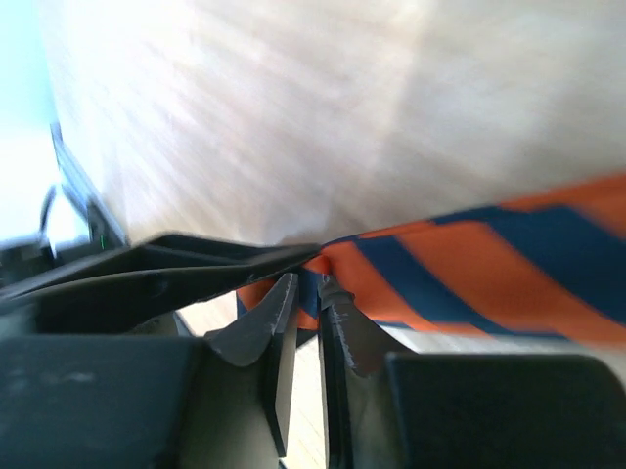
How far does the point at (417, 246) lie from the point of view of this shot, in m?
I'd estimate 0.137 meters.

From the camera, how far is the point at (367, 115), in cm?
I'd say 14.3 centimeters.

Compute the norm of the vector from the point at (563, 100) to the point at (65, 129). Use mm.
~662 millimeters

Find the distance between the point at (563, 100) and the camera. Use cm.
9.5 centimeters.

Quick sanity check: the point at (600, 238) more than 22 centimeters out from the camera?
no

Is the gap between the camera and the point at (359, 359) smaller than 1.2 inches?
no

